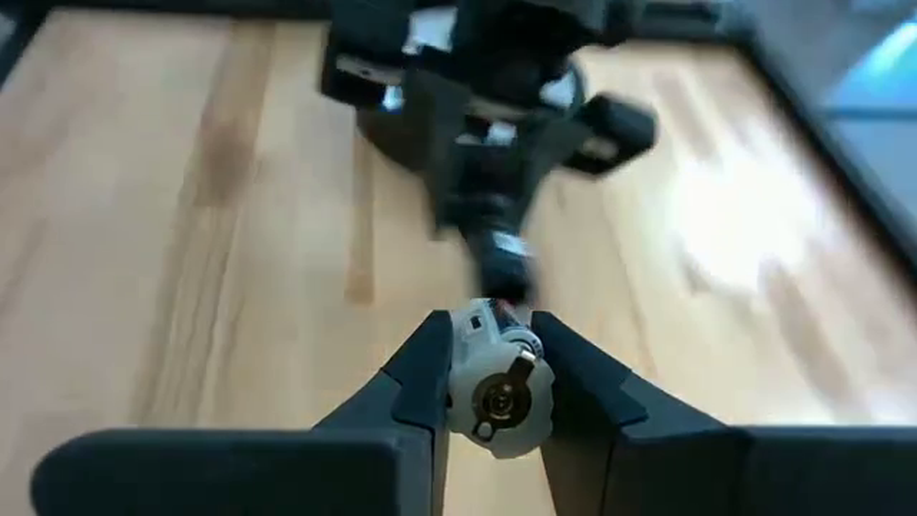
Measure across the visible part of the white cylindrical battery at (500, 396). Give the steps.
Actual size ≈ 3.2 cm
Edges: (499, 458), (503, 303)
Size in the image = √((503 - 499)² + (458 - 303)²) = 155 px
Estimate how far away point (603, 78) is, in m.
0.477
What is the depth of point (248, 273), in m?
0.308
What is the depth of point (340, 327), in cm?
29.6
